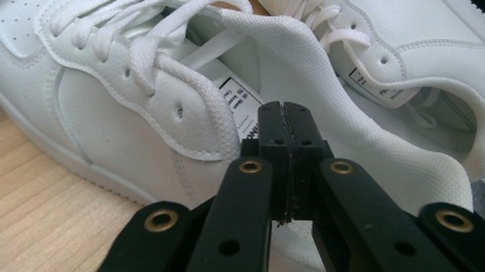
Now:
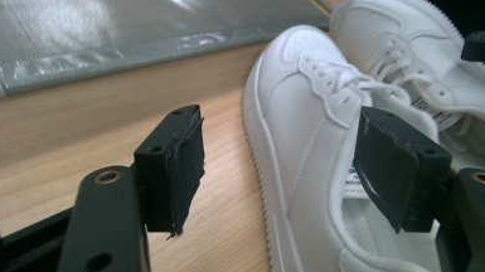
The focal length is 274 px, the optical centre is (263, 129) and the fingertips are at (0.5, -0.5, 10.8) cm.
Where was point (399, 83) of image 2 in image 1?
[326, 46]
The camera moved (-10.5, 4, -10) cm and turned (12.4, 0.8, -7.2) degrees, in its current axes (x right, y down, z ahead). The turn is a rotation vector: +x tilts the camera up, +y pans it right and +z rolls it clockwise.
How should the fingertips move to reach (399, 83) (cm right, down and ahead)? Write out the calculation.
Match in image 1: (326, 46)
Lens distortion: small
Without the rotation = (326, 46) rotated by (-12.4, -0.8, 7.2) degrees = (326, 116)
Shift in x = 326 - 399 = -73 px
Pixels from centre = 326 - 263 = 63 px
Depth = (focal length · move right - pixels from centre · move ahead) / shift = (274 · (-10.5) - 63 · (-10)) / (-73) = (-2877 - (-630)) / (-73) = -2247 / (-73) = 30.8 cm
Right of the camera = (x - centre x) · depth / focal length = (399 - 263) · 30.8 / 274 = 15.3 cm
Down from the camera = (y - centre y) · depth / focal length = (83 - 129) · 30.8 / 274 = -5.2 cm
Offset = (right, down, depth) - fingertips = (15.3, -5.2, 30.8) - (0.5, -0.5, 10.8) = (14.8, -4.7, 20.0) cm
Between the fingers? no
